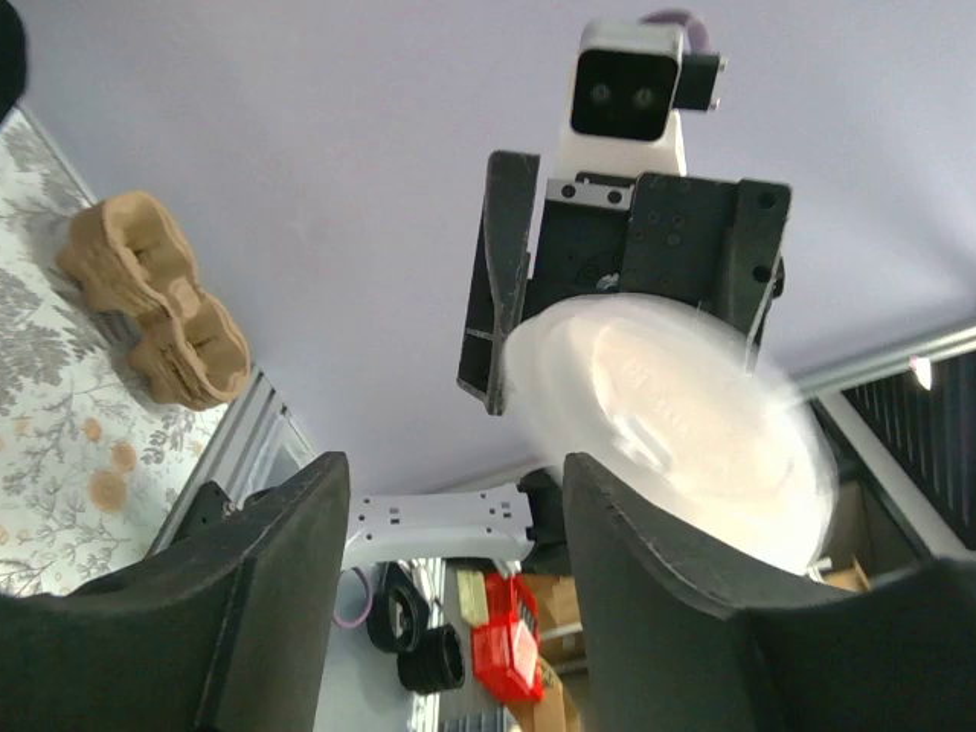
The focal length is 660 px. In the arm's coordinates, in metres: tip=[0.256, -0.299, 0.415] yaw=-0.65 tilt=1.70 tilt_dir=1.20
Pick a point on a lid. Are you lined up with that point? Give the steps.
Lid: at (633, 392)
Going straight down, the gripper lands: left of the image
Error right in the image ≈ 0.031 m
Error up in the image ≈ 0.041 m
Image right, in the arm's axes = (cos(yaw), sin(yaw)) = (cos(-0.65), sin(-0.65)) = (0.796, -0.605)
Image up, in the arm's axes = (-sin(yaw), cos(yaw)) = (0.605, 0.796)
Move = error right × image right + error up × image up = 0.031 × (0.796, -0.605) + 0.041 × (0.605, 0.796) = (0.049, 0.014) m
Target = tip + move = (0.256, -0.299) + (0.049, 0.014) = (0.305, -0.285) m
Distance to move = √(0.049² + 0.014²) = 0.051 m
Lined up (within 0.02 m)? 0.051 ≥ 0.02, so no
